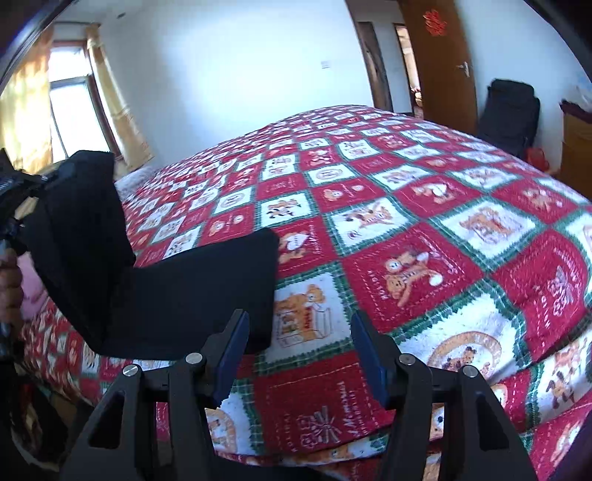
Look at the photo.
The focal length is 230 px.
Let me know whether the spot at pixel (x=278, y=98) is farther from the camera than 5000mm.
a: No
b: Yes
a
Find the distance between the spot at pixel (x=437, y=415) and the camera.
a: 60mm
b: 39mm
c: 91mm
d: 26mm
c
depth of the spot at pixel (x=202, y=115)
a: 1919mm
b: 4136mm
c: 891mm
a
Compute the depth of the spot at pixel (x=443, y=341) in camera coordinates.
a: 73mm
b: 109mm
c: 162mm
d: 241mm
b
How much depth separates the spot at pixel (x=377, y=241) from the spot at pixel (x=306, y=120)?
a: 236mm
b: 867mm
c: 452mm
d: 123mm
b
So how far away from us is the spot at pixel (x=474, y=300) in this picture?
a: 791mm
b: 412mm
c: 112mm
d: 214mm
c
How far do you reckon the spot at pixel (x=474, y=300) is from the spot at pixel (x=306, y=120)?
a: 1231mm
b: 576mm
a
